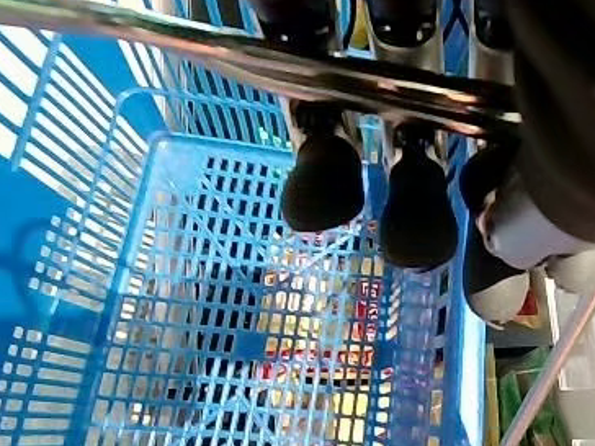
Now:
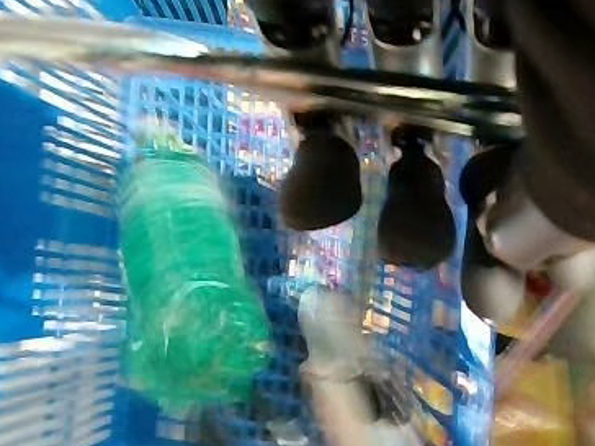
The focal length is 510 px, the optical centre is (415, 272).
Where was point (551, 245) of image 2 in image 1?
on the gripper
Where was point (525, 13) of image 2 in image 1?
on the gripper
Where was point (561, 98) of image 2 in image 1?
on the gripper
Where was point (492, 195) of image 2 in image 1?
on the gripper
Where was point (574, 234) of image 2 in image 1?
on the gripper
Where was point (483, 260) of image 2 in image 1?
on the gripper
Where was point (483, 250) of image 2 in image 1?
on the gripper
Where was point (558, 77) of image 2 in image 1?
on the gripper
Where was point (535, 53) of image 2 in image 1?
on the gripper
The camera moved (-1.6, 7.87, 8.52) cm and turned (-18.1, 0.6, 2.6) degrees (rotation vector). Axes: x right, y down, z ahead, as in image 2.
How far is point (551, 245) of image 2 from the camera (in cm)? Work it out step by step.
Same point in image 1: it moves with the camera, so can't triangulate
Depth ≈ 9.7 cm
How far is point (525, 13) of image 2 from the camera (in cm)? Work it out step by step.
Same point in image 1: it moves with the camera, so can't triangulate
Depth ≈ 6.2 cm
